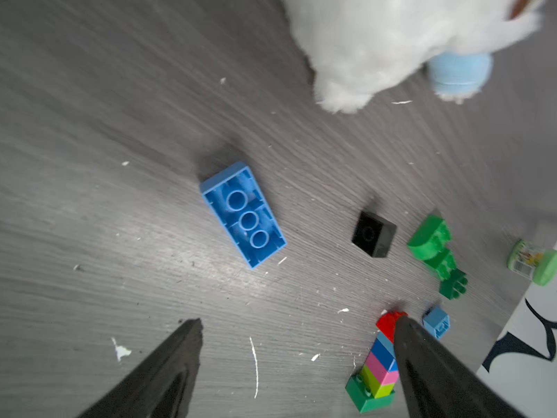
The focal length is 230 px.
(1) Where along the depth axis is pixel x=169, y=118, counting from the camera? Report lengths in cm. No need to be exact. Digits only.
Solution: 14
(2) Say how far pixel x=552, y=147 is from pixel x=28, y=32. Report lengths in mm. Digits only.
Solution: 639
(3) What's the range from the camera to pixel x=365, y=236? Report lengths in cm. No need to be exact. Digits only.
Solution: 22
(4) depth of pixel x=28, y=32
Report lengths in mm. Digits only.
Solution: 111
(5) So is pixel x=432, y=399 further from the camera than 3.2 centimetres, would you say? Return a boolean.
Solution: True
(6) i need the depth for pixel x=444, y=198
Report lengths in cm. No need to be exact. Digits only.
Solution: 28
